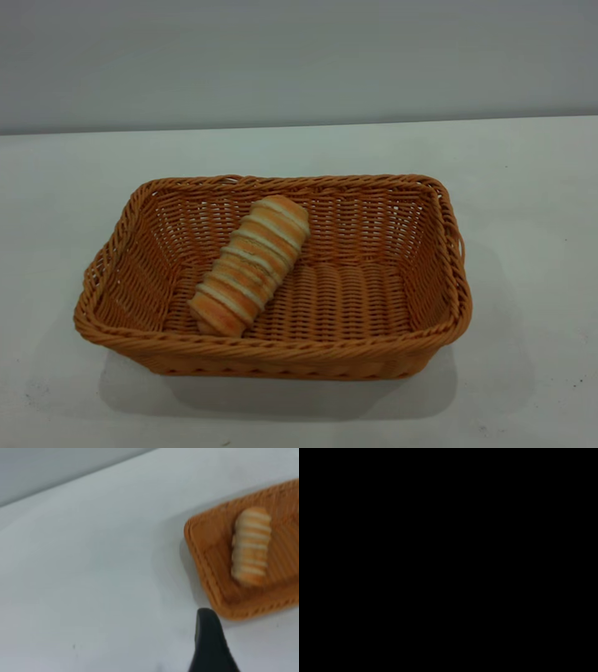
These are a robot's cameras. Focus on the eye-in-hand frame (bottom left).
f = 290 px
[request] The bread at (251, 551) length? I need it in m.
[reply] 0.146 metres.
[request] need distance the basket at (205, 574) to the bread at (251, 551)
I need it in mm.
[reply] 101 millimetres.
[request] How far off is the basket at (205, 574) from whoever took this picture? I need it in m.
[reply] 0.473 metres.
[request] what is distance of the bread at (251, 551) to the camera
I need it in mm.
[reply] 507 millimetres.
